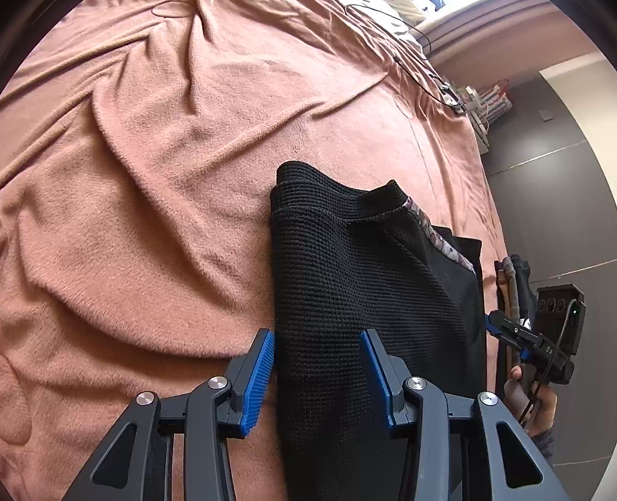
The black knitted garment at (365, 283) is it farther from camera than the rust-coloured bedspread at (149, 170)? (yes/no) Yes.
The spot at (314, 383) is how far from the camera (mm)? The depth of the spot at (314, 383) is 108 mm.
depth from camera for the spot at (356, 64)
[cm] In this image, the depth of the spot at (356, 64) is roughly 30.7 cm.
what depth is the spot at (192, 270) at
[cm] In this image, the depth of the spot at (192, 270) is roughly 11.0 cm.
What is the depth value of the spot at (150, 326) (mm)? The range from the camera to the spot at (150, 326) is 87 mm.
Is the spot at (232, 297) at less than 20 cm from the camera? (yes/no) Yes.
